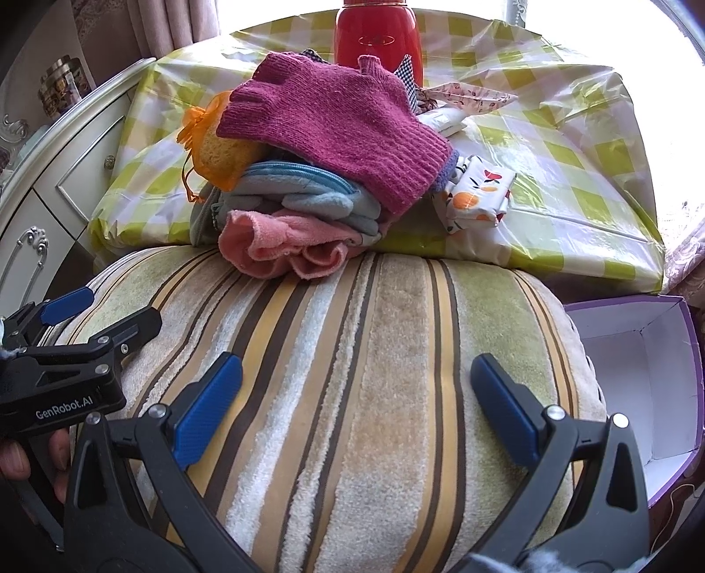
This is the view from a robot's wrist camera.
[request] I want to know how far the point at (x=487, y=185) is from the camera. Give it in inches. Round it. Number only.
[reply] 7
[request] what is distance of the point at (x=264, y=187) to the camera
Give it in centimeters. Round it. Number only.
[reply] 14
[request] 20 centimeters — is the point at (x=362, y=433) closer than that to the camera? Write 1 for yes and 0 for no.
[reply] 1
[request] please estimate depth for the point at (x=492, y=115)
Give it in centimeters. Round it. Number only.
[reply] 33
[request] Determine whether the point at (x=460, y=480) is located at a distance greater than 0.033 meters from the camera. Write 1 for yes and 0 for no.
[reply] 1
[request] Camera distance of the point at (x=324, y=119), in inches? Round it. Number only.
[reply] 6
